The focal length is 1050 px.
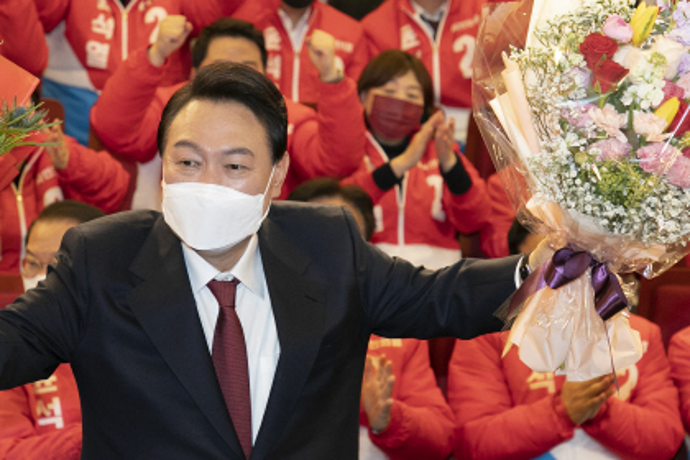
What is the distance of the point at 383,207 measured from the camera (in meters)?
3.72

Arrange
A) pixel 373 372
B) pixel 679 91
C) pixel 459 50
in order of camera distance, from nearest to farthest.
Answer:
1. pixel 679 91
2. pixel 373 372
3. pixel 459 50

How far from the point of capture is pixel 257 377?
1.62 metres

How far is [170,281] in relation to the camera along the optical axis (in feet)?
5.26

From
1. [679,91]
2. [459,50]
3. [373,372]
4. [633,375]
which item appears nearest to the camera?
[679,91]

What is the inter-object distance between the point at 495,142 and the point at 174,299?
1.88 feet

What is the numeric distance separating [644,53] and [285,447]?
786 millimetres

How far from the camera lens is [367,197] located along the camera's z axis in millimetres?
3195

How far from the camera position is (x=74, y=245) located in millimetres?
1611

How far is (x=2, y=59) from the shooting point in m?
1.53

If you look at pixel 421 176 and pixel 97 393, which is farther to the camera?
pixel 421 176

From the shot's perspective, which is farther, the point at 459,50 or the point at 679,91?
the point at 459,50

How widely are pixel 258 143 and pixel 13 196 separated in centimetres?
217

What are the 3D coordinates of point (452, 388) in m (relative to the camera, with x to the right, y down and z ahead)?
(0.31, 0.46, 3.06)

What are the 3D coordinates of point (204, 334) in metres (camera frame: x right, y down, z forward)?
(-0.22, 0.16, 1.59)

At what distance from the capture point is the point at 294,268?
1.70 metres

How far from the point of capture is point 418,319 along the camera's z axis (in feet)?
5.74

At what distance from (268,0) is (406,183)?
1.14m

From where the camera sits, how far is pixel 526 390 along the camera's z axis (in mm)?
3057

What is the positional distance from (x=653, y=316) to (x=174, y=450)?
2.28 metres

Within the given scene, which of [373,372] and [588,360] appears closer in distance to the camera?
[588,360]

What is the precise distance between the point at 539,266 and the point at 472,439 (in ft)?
4.46

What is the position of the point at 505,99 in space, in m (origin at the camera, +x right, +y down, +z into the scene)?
(0.25, -0.21, 1.67)
